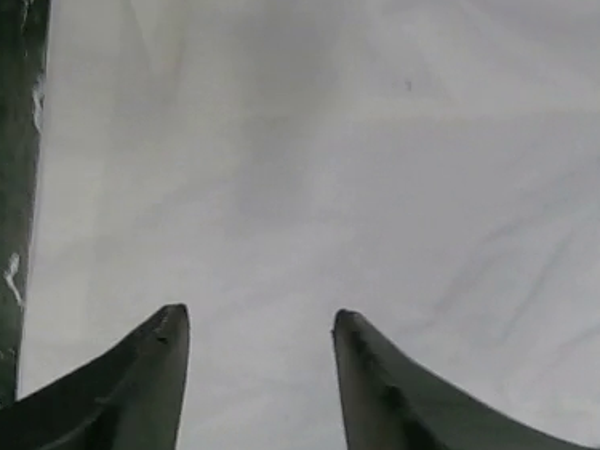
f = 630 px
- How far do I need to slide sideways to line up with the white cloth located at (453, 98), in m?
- About 0.065 m right, I think.
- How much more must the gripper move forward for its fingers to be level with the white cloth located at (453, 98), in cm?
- Approximately 9.5 cm.
